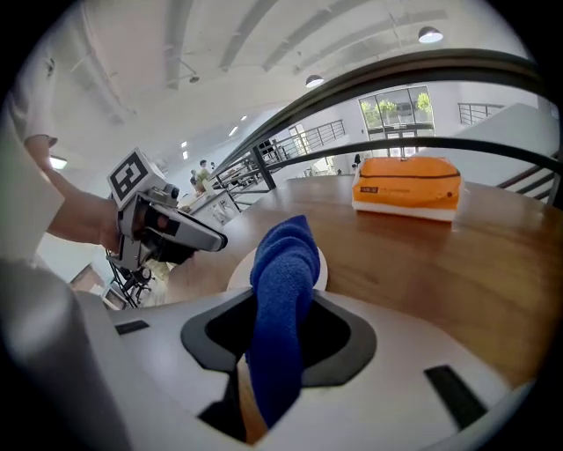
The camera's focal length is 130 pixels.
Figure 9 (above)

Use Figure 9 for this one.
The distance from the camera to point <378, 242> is 154 millimeters.
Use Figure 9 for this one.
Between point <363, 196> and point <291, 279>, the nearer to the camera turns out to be point <291, 279>.
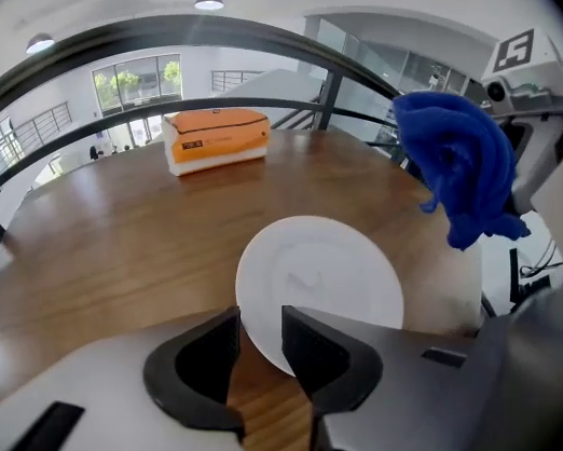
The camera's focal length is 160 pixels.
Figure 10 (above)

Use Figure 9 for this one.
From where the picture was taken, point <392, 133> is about 4646 millimeters away.
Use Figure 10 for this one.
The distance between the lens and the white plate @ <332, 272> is 144 millimeters.
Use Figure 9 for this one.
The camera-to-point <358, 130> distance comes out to 5572 millimeters.
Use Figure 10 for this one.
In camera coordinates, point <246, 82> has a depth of 1509 millimeters.
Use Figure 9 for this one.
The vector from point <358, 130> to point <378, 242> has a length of 8355 millimeters.
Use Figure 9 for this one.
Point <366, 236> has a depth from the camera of 171 millimeters.
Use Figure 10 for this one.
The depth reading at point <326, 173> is 293 millimeters.
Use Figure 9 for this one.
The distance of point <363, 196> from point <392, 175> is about 55 millimeters.
